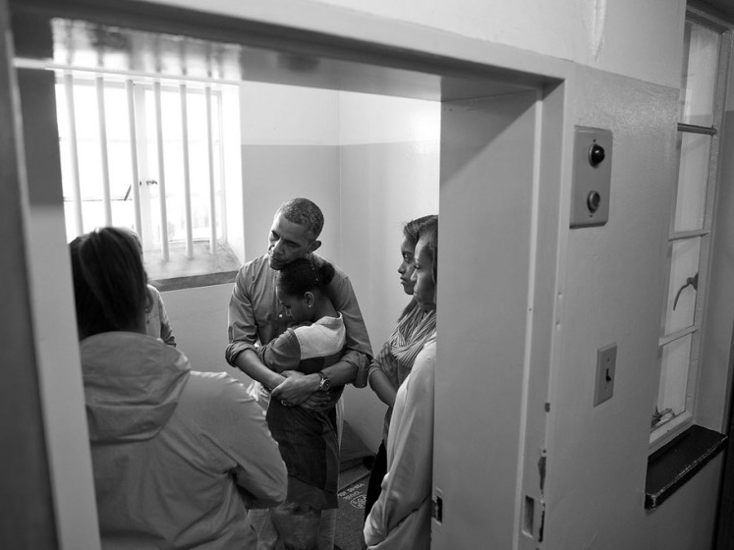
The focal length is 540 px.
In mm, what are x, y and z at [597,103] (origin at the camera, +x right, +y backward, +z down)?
(453, -1067, -337)

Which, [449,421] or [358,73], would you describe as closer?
[358,73]

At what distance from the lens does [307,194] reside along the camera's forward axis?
331cm

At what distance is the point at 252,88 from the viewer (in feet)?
9.82

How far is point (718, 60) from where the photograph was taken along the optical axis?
5.82 feet

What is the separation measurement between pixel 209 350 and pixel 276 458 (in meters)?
1.99

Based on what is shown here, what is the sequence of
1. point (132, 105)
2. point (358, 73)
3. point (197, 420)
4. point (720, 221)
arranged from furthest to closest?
1. point (132, 105)
2. point (720, 221)
3. point (197, 420)
4. point (358, 73)

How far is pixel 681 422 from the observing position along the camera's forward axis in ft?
6.26

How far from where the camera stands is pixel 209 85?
120 inches

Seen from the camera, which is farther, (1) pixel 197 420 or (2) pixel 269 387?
(2) pixel 269 387

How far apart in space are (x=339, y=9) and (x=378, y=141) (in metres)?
2.46

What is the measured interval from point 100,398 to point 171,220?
2468 millimetres

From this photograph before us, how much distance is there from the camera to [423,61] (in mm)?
807

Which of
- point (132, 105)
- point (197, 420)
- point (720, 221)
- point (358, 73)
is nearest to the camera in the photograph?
point (358, 73)

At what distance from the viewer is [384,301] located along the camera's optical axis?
315cm

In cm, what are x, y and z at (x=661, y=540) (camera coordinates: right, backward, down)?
(91, -168, 82)

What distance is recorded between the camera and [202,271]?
3.05 m

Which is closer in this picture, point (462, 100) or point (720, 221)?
point (462, 100)

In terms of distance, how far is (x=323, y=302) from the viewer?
218 centimetres

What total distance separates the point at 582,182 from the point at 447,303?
0.37 meters

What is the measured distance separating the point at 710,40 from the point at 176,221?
8.98ft

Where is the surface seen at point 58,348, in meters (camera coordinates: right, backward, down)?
(-0.34, -0.58, 0.08)

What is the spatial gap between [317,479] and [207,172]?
6.24 ft
